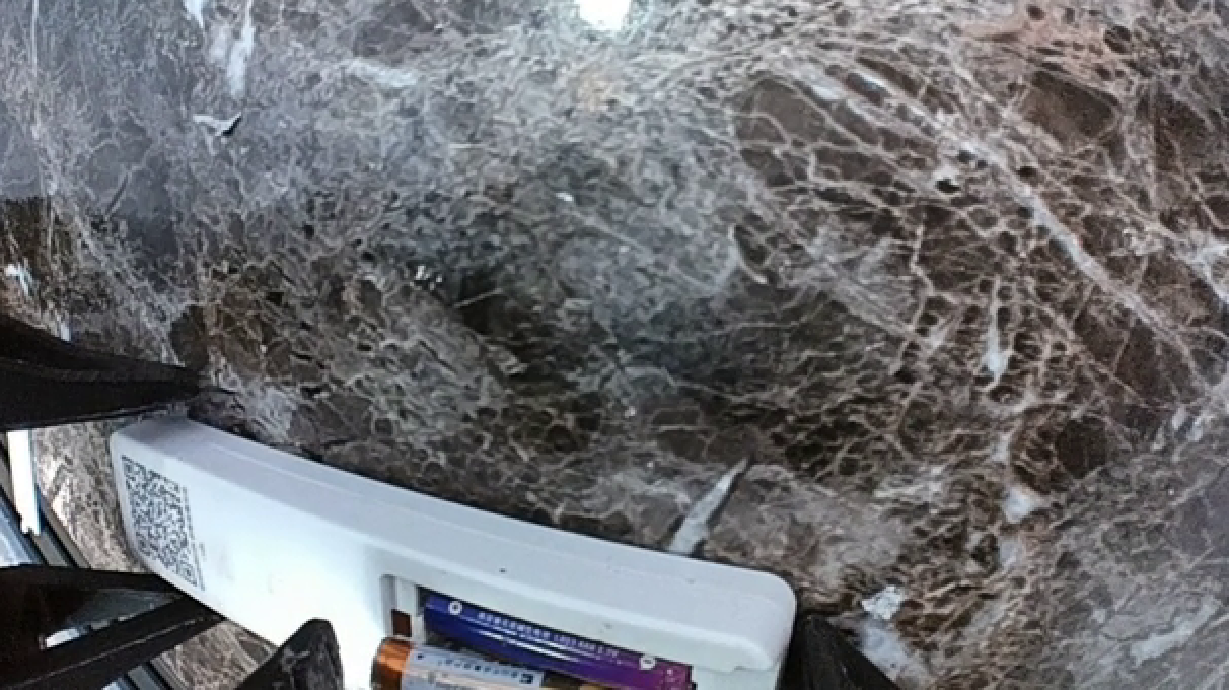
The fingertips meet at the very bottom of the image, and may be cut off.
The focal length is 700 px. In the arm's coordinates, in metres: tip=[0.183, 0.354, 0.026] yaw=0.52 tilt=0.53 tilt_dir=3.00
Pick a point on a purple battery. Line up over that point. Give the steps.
Purple battery: at (495, 634)
Where the gripper would land: (564, 658)
Error right in the image ≈ -0.010 m
Error up in the image ≈ 0.003 m
Image right, in the arm's axes = (cos(yaw), sin(yaw)) = (cos(0.52), sin(0.52)) = (0.868, 0.497)
Image up, in the arm's axes = (-sin(yaw), cos(yaw)) = (-0.497, 0.868)
Move = error right × image right + error up × image up = -0.010 × (0.868, 0.497) + 0.003 × (-0.497, 0.868) = (-0.010, -0.002) m
Target = tip + move = (0.183, 0.354) + (-0.010, -0.002) = (0.173, 0.352) m
Distance to move = √((-0.010)² + (-0.002)²) = 0.010 m
Lined up before the move (within 0.02 m)? 0.010 < 0.02, so yes
